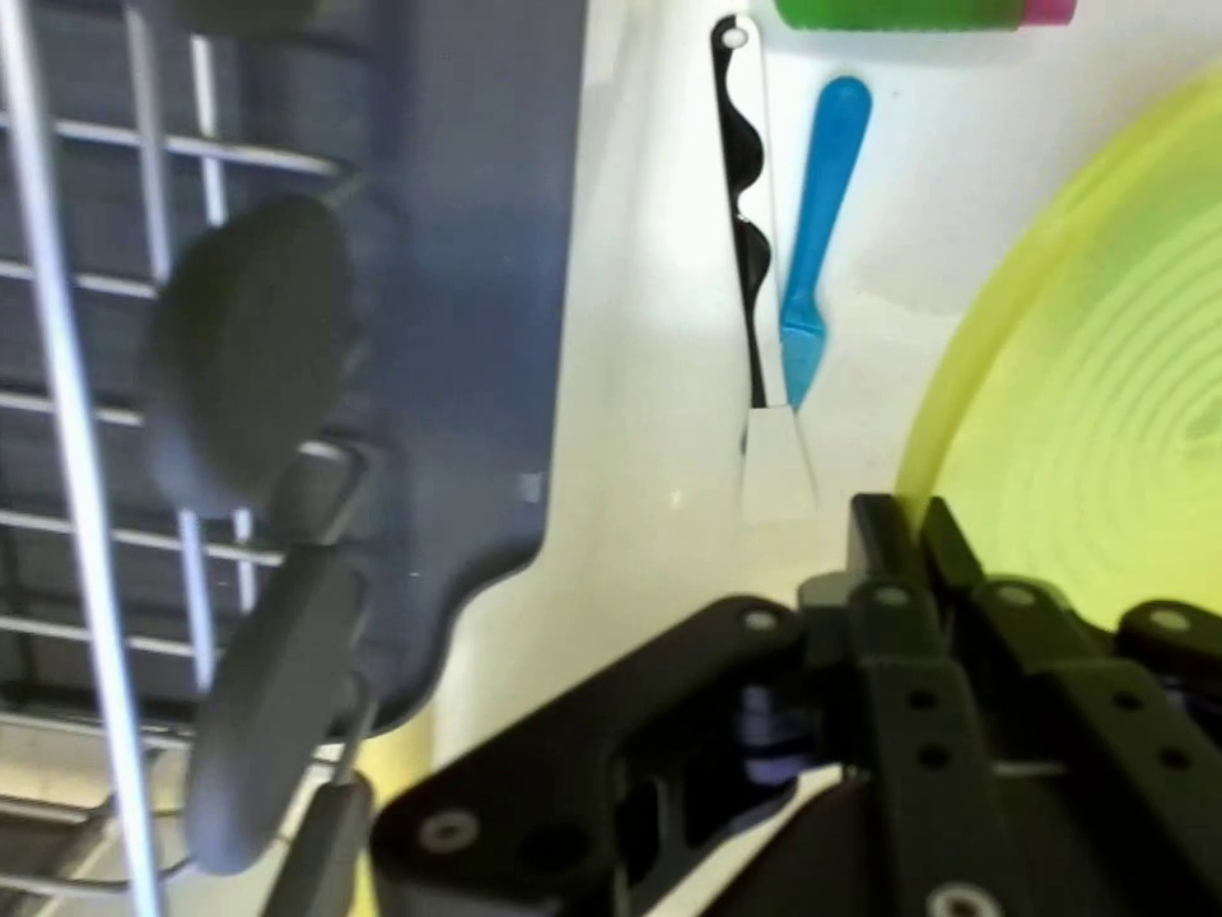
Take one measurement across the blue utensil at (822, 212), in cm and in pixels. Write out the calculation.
True size ≈ 13.4 cm
Opposite edges: (788, 389), (849, 77)
Size in the image = √((849 − 788)² + (389 − 77)²) = 318 px
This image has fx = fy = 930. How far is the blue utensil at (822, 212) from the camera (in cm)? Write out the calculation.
Distance from the camera = focal length × true size / size in the image = 930 × 13.4 / 318 = 39.2 cm
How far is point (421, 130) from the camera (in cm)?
20.7
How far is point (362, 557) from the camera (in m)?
0.25
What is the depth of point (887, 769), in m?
0.09
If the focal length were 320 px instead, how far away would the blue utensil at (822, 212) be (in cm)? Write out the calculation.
Distance from the camera = focal length × true size / size in the image = 320 × 13.4 / 318 = 13.5 cm
